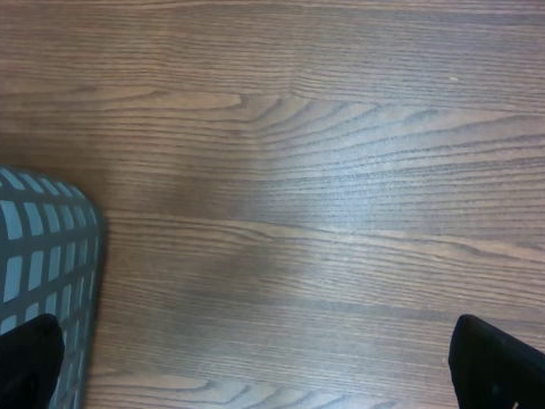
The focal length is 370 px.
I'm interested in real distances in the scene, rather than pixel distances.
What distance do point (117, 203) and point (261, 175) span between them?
0.148m

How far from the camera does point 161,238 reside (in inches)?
14.27

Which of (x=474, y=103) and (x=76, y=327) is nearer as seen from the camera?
(x=76, y=327)

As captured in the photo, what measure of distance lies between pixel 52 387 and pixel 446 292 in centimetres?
35.1

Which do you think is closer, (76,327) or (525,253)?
(76,327)

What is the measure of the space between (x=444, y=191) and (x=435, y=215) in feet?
0.079

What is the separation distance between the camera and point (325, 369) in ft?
1.190

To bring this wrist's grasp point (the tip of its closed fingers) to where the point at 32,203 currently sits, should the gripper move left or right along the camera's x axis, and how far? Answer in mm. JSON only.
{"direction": "left", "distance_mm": 148}

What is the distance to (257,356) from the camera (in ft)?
1.193

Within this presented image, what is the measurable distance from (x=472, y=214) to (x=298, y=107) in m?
0.194

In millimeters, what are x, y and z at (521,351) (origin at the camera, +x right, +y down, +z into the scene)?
(49, 29, 75)

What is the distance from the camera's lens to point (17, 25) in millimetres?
360

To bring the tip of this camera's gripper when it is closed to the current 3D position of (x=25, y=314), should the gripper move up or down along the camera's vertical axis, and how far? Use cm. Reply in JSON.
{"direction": "down", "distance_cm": 3.4}

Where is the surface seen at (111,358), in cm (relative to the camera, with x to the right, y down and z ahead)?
(-16.5, 15.8, 36.6)

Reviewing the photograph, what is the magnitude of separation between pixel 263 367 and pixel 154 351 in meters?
0.111

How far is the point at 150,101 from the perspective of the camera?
1.180ft

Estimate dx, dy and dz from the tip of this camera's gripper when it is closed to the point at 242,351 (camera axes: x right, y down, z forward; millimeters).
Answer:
(-24, 112, 269)

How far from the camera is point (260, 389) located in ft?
1.195

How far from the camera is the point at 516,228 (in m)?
0.357

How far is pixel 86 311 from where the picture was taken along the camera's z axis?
1.090 feet

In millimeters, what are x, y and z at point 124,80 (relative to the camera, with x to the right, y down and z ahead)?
(-148, -124, 360)

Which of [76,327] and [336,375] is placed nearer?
[76,327]

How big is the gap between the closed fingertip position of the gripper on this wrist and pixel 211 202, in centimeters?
27.4

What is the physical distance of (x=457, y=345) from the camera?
0.295 feet

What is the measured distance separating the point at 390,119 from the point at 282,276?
0.597 feet
